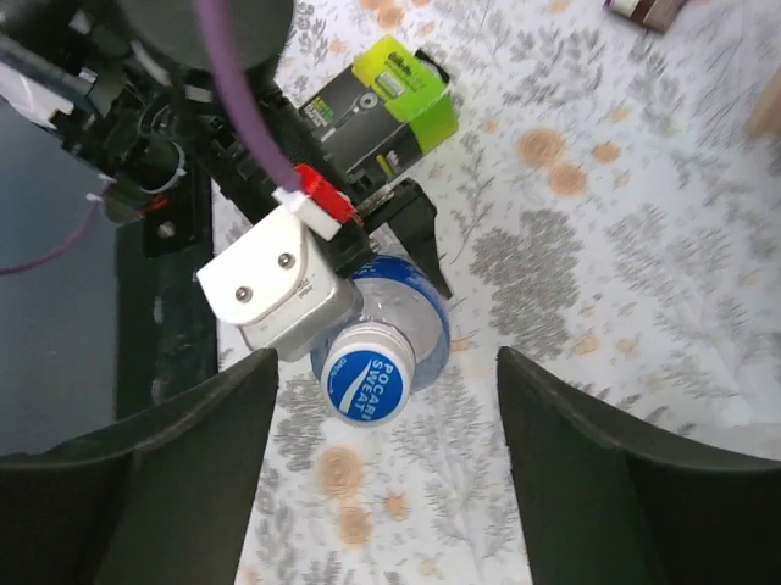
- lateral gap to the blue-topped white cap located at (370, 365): 5 millimeters to the left
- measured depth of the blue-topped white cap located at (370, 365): 152 millimeters
